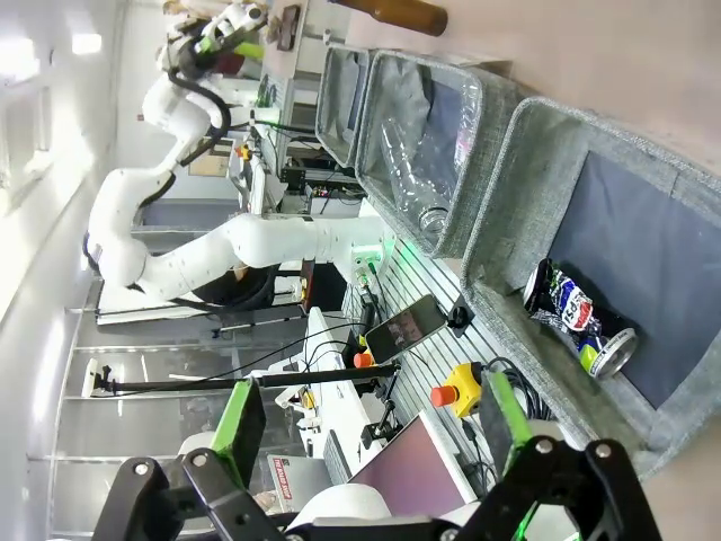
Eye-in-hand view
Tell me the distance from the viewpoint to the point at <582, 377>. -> 36 cm.
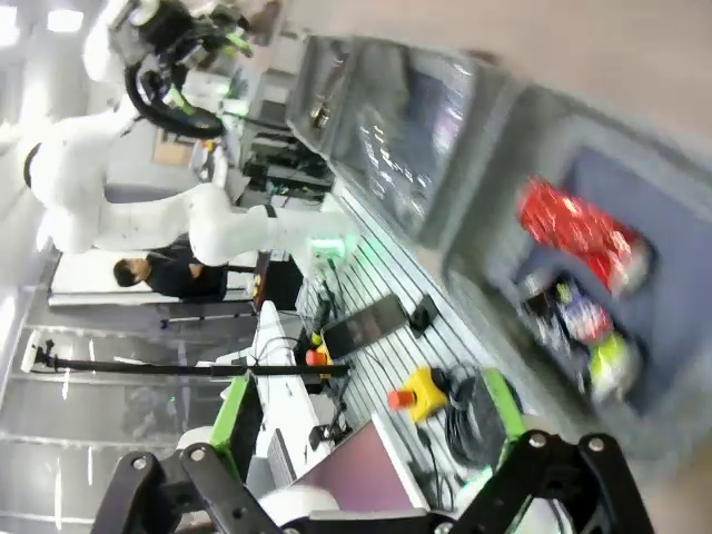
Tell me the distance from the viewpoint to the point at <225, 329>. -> 385 cm.
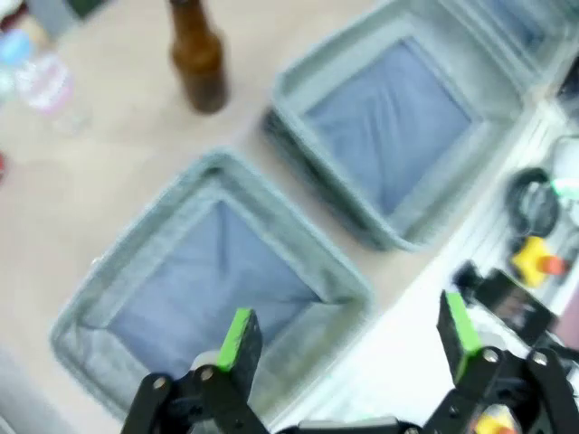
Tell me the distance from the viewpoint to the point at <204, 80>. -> 29 cm.
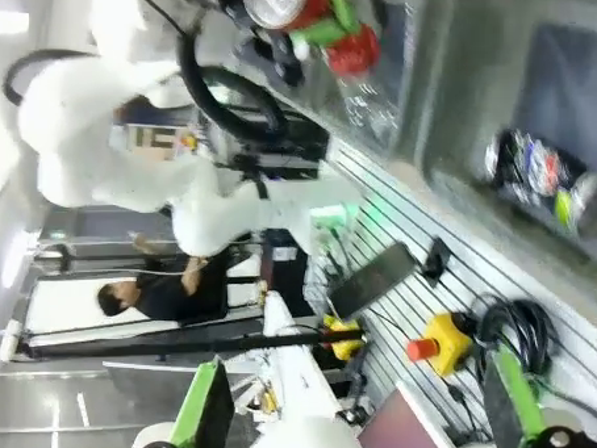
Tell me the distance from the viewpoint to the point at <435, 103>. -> 44 cm.
